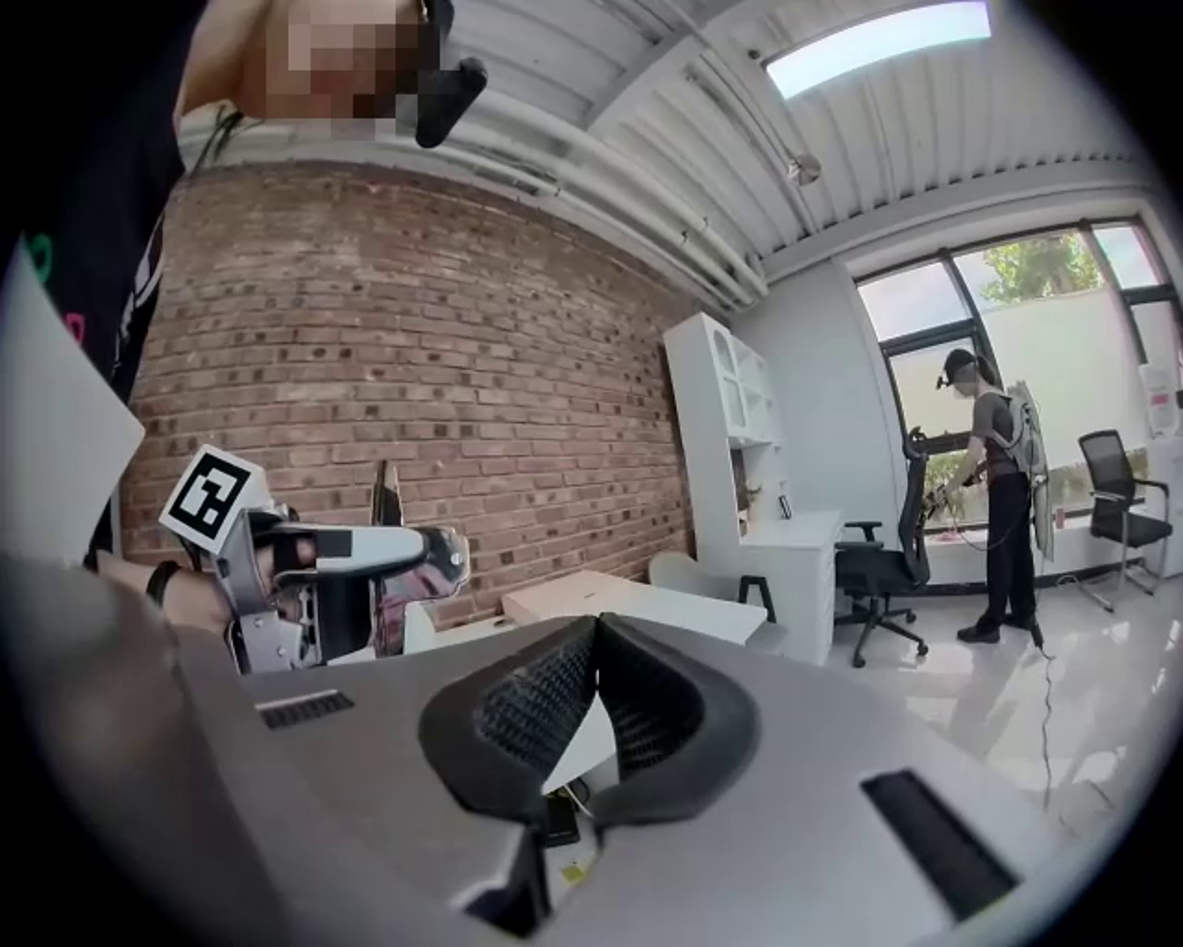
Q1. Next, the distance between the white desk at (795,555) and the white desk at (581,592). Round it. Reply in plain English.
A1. Approximately 0.90 m.

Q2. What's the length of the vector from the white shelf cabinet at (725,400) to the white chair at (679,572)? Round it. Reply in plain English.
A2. It comes to 0.85 m.

